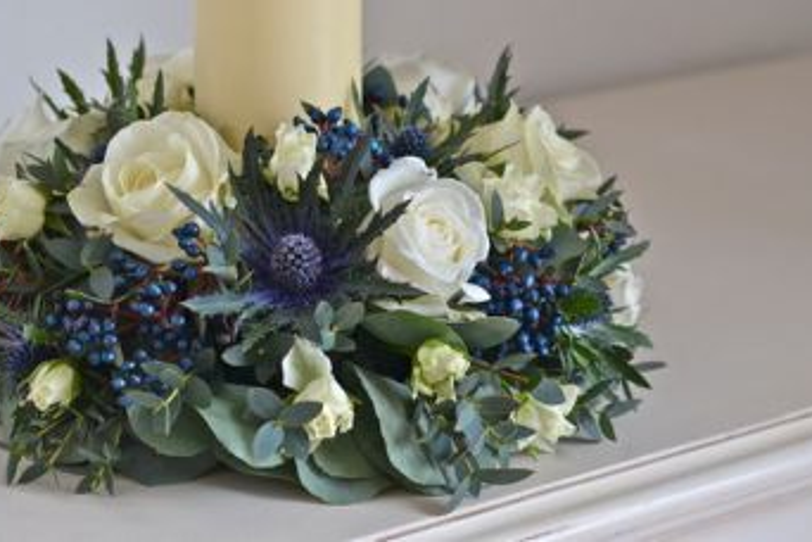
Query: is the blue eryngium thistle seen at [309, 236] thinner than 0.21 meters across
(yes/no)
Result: Yes
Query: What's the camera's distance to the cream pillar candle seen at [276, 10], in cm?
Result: Around 119.9 centimeters.
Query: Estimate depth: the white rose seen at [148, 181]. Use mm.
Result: Close to 1147 millimeters.
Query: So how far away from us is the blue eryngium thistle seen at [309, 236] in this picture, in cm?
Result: Roughly 113.2 centimeters from the viewpoint.
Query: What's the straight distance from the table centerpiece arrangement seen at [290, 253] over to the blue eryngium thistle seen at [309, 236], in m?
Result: About 0.014 meters.
